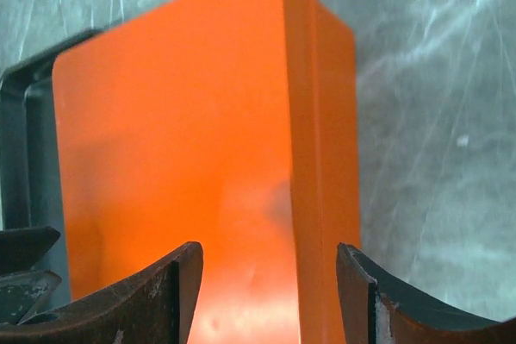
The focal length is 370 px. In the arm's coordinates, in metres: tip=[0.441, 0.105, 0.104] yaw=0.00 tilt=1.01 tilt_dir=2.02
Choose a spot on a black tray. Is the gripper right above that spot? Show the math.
Black tray: pixel (26, 115)
Going straight down, the gripper lands at: (301, 246)
Error right in the picture ≈ -0.418 m
Error up in the picture ≈ 0.123 m
Picture right, in the arm's axes = (cos(yaw), sin(yaw)) = (cos(0.00), sin(0.00)) = (1.000, 0.000)
Picture up, in the arm's axes = (-sin(yaw), cos(yaw)) = (0.000, 1.000)
Move = error right × picture right + error up × picture up = -0.418 × (1.000, 0.000) + 0.123 × (0.000, 1.000) = (-0.418, 0.123) m
New position = tip + move = (0.441, 0.105) + (-0.418, 0.123) = (0.023, 0.228) m
Distance to move = √((-0.418)² + 0.123²) = 0.436 m
Lined up (within 0.02 m)? 0.436 ≥ 0.02, so no
